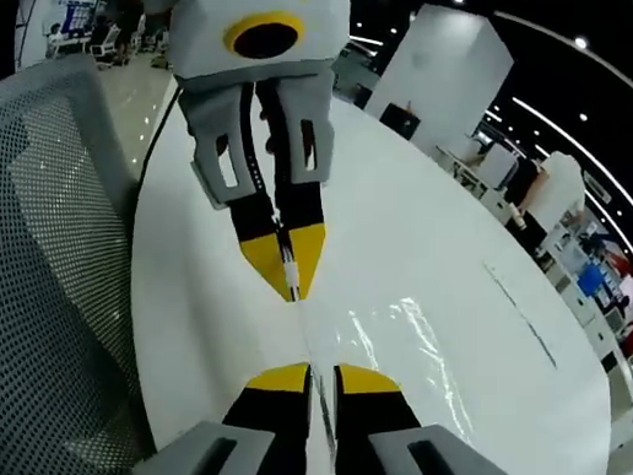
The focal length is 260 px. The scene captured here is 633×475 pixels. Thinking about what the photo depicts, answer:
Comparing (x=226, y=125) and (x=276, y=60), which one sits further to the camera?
(x=226, y=125)

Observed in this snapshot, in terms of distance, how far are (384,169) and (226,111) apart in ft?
1.498

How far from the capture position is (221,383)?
139 millimetres

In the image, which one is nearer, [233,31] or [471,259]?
[233,31]

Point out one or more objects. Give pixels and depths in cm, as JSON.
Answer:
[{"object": "bag", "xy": [400, 335], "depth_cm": 22.4}, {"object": "table", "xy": [443, 231], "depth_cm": 43.2}]

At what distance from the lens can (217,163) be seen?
128 mm

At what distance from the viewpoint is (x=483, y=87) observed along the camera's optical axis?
62.10 inches

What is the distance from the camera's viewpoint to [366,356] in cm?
19.5

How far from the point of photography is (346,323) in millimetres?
213

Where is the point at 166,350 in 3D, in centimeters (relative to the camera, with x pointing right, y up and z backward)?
(-9.8, -7.4, -13.7)

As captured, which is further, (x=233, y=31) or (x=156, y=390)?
(x=156, y=390)

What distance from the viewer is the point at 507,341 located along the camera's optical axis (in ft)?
0.911

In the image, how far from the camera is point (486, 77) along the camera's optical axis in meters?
1.521

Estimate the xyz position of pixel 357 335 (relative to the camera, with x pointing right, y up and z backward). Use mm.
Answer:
(35, -84, -208)

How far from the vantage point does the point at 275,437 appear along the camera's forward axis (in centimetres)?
5.3

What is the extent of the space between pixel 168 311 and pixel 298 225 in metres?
0.112

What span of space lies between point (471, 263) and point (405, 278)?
19.6 centimetres

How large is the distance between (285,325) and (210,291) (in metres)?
0.063
